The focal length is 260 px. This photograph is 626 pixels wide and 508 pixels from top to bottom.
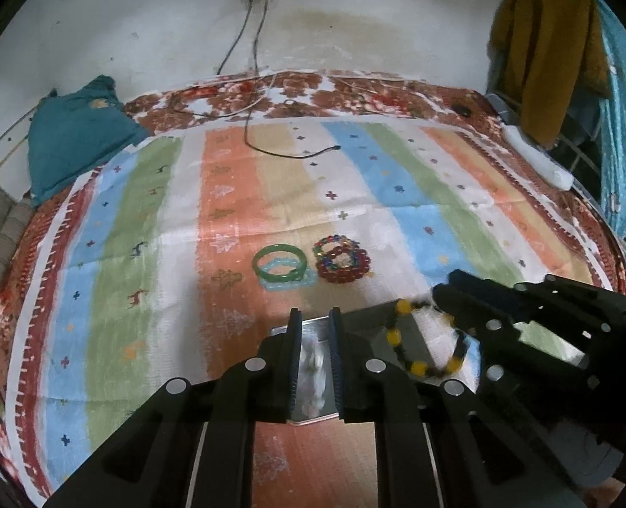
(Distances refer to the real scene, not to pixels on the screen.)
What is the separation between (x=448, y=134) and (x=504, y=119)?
0.522 metres

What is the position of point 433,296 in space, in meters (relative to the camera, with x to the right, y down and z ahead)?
(0.071, 0.025, 0.138)

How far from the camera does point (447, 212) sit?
1.478ft

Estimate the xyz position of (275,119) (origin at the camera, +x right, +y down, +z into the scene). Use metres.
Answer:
(-0.108, -0.380, 0.651)

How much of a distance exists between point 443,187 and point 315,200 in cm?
30.2

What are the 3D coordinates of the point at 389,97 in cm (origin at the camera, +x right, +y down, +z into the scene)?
(28.9, -59.4, 81.3)

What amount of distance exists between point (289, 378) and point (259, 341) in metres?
0.215

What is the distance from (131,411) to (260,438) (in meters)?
0.152

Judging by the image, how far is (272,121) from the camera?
0.641m

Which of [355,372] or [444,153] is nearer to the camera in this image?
[355,372]

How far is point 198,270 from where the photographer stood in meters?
0.325

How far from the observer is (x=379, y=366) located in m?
0.075

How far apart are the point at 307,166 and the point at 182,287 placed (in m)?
0.341

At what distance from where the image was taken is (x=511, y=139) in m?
0.776

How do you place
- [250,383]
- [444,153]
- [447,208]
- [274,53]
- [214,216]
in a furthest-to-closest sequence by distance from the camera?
[274,53] > [444,153] > [447,208] > [214,216] > [250,383]

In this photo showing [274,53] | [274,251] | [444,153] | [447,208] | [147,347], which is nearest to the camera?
[147,347]

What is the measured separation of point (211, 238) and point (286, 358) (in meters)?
0.322

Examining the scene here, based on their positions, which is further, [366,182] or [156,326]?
[366,182]

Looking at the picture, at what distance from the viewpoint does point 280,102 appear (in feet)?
2.369

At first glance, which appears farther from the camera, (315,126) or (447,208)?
(315,126)

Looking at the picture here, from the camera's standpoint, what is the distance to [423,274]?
0.354m

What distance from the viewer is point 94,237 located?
346mm

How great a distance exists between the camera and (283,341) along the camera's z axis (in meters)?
0.092
